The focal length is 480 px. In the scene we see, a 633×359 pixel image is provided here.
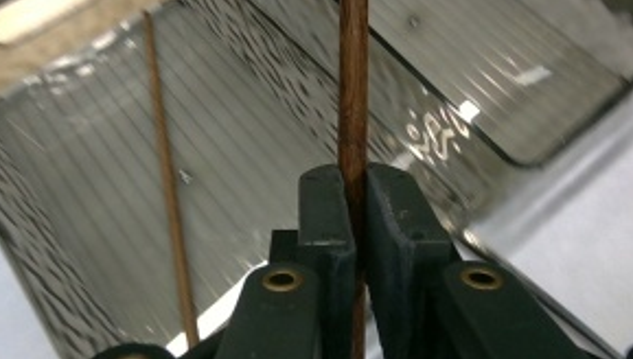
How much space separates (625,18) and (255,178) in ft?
0.779

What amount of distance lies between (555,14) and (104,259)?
32.1 cm

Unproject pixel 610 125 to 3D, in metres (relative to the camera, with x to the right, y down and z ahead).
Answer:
(0.181, -0.033, 0.291)

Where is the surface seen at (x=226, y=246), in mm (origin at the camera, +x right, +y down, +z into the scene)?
(-49, 37, 262)

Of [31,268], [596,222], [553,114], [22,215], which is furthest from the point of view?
[553,114]

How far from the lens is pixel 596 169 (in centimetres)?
28.0

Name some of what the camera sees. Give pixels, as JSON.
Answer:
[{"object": "brown wooden chopstick", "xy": [353, 51]}]

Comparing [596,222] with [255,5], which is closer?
[255,5]

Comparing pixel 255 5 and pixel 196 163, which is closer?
pixel 255 5

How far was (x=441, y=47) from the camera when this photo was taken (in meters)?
0.315

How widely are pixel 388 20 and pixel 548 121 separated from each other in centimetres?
12.3

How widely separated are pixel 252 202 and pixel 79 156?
0.112m

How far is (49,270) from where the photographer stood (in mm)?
212

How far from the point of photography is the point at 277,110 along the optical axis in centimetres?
29.7

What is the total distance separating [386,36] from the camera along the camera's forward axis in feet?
1.050

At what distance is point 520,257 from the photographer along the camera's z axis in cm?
25.9

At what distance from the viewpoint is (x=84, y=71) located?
31.3 centimetres

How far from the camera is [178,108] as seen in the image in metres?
0.299
